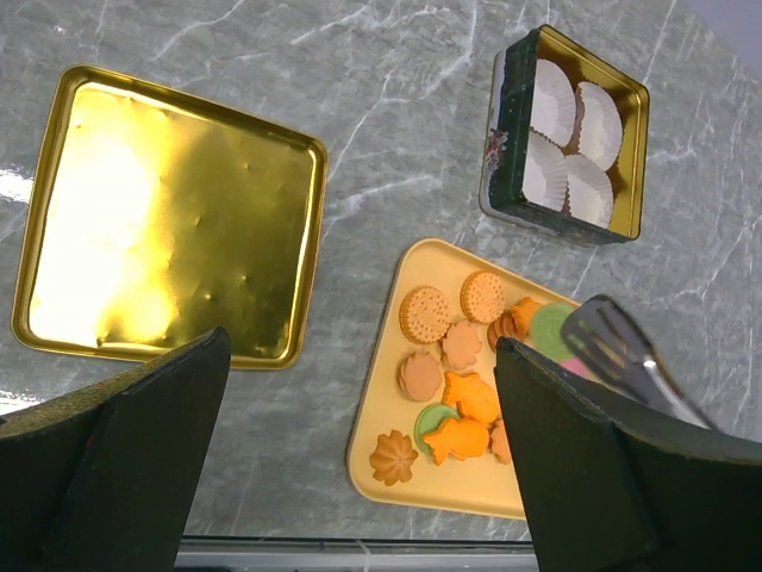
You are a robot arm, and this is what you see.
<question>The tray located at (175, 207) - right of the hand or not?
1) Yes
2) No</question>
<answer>2</answer>
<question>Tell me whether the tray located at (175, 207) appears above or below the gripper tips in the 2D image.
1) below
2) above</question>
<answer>2</answer>
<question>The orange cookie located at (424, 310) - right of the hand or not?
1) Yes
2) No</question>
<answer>1</answer>
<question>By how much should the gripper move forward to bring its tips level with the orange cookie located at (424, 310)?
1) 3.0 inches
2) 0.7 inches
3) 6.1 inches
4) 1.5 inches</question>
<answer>3</answer>
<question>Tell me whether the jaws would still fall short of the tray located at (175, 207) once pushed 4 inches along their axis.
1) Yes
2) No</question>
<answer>1</answer>
